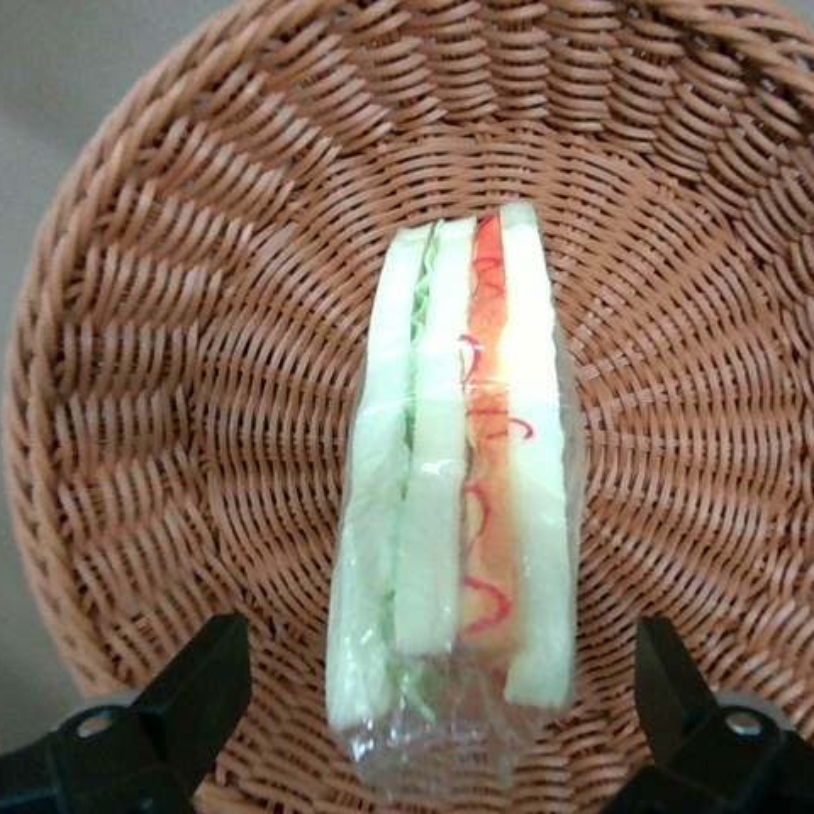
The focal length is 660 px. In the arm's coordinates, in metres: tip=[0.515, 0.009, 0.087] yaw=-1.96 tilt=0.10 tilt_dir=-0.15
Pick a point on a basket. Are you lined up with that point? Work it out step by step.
Basket: at (796, 340)
Spot straight below the gripper: (447, 626)
Offset right in the picture ≈ 0.116 m
Offset up in the picture ≈ 0.073 m
Picture right, in the arm's axes = (cos(yaw), sin(yaw)) = (cos(-1.96), sin(-1.96)) = (-0.379, -0.925)
Picture up, in the arm's axes = (-sin(yaw), cos(yaw)) = (0.925, -0.379)
Move = offset right * picture right + offset up * picture up = 0.116 * (-0.379, -0.925) + 0.073 * (0.925, -0.379) = (0.024, -0.135) m
Goal = tip + move = (0.515, 0.009) + (0.024, -0.135) = (0.539, -0.126) m
Distance to move = sqrt(0.024^2 + (-0.135)^2) = 0.137 m
Lined up (within 0.02 m)? 0.137 >= 0.02, so no
